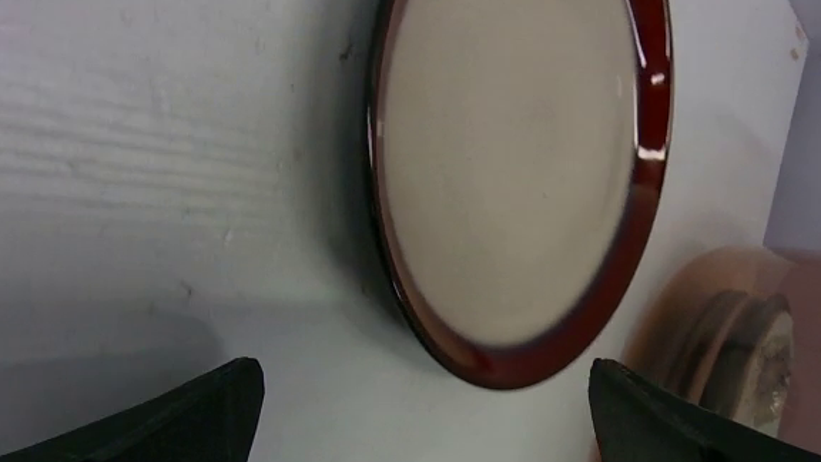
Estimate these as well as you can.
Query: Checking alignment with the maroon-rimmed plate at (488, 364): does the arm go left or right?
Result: Right.
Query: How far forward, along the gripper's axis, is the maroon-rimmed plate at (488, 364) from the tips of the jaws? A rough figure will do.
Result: 0.03 m.
